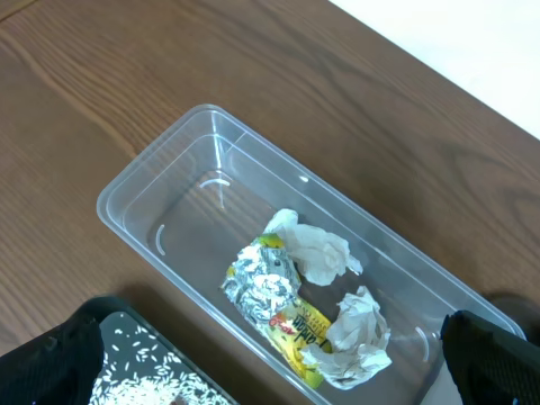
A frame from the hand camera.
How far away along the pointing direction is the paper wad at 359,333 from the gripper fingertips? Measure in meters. 0.165m
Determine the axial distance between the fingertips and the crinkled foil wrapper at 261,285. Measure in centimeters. 18.1cm
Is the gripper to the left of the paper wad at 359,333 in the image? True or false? true
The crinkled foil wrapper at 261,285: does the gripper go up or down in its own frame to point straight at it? down
